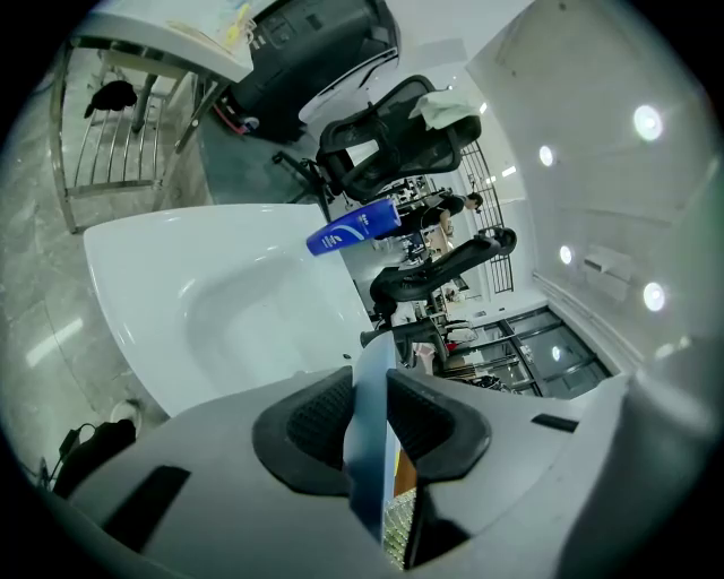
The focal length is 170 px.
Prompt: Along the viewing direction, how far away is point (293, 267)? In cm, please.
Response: 28.2

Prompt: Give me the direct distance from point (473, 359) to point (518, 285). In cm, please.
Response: 323.8

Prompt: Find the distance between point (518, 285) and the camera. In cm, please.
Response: 482.2

